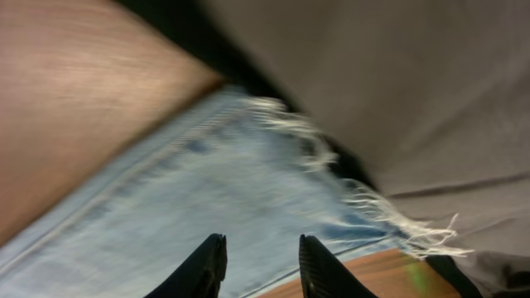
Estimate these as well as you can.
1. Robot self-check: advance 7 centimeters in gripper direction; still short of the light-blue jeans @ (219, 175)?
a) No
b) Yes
a) No
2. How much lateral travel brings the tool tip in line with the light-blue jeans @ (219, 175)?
Left: 2.0 centimeters
